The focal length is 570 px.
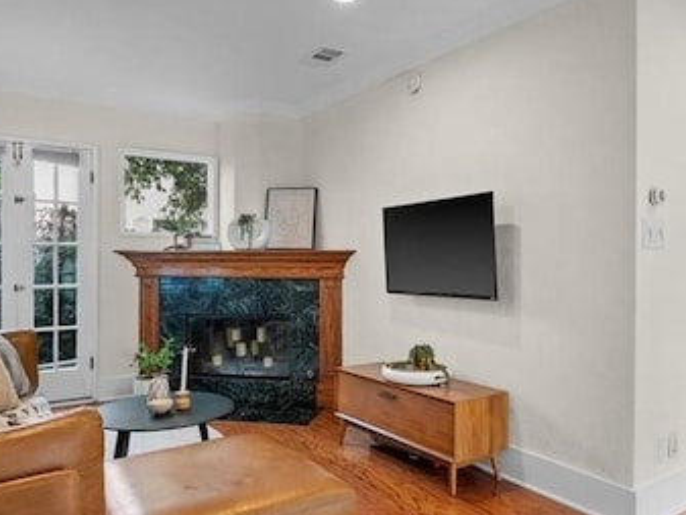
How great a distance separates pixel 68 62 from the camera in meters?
4.11

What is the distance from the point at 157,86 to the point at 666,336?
3.98 m

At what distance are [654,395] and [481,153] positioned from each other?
1569 millimetres

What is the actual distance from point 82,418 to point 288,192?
12.0 ft

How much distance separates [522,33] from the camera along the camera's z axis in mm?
3065

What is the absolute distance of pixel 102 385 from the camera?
488 centimetres

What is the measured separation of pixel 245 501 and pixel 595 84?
7.79 ft

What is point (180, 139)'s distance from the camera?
17.3 ft

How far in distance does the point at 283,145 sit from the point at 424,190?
1930 millimetres

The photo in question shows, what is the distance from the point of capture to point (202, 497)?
6.08 feet

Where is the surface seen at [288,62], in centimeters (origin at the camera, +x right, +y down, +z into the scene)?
(-38, -137, 405)

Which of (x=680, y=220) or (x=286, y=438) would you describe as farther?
(x=286, y=438)

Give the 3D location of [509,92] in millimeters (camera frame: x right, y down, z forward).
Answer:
(921, -904, 3130)

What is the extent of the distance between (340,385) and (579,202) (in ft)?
6.33

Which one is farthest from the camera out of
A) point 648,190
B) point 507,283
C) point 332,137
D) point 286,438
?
point 332,137

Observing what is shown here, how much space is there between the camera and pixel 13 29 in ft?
11.6

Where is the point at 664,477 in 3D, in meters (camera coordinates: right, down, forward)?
(1.54, 1.05, 2.68)

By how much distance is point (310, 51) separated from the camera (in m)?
3.85

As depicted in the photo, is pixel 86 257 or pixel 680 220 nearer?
pixel 680 220

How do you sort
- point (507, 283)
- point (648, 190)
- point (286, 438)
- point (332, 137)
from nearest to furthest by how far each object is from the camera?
1. point (648, 190)
2. point (507, 283)
3. point (286, 438)
4. point (332, 137)

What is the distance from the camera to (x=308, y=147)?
514 cm

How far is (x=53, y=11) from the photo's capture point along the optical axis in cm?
328

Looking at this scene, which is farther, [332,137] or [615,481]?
[332,137]
